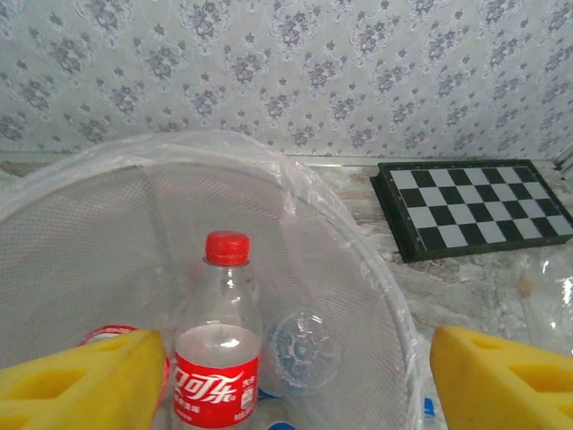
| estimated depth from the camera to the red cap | 22.5 cm |
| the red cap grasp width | 2.8 cm |
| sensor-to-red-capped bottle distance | 23.4 cm |
